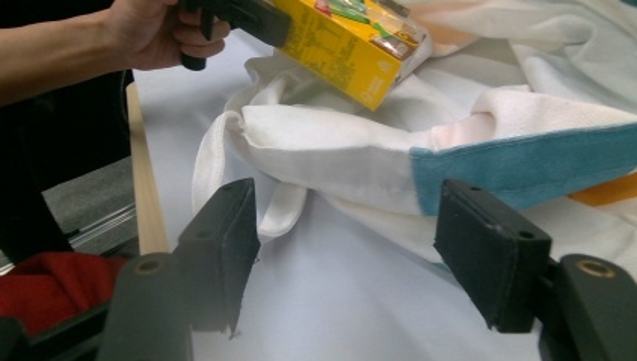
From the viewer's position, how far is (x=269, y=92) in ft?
0.803

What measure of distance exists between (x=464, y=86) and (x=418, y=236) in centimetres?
16.7

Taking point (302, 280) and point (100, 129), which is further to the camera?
point (100, 129)

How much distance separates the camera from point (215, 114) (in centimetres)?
33.7

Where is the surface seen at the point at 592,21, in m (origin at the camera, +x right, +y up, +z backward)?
(0.163, 0.094, -0.194)

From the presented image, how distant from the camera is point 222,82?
0.392m

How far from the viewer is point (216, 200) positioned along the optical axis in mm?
90

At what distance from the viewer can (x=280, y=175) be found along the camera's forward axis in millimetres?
194

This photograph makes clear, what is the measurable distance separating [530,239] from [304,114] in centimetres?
16.4

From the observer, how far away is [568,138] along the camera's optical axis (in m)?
0.121

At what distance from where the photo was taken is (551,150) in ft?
0.412

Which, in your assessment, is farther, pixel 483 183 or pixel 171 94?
pixel 171 94

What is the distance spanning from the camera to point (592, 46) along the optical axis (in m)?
0.195

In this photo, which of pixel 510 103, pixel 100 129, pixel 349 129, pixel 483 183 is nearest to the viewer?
pixel 483 183

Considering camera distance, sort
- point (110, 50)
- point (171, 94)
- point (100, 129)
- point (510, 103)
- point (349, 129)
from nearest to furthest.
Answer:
point (510, 103)
point (349, 129)
point (110, 50)
point (171, 94)
point (100, 129)

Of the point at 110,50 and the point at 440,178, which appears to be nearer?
the point at 440,178

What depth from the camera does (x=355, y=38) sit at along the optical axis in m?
0.214

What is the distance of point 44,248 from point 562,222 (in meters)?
0.576

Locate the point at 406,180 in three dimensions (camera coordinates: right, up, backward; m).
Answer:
(0.040, 0.000, -0.150)

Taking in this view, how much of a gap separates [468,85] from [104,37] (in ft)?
1.070

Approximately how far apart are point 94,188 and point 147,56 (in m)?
1.452

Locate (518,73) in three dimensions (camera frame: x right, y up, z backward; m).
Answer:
(0.166, 0.089, -0.271)

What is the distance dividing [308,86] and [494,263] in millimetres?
228
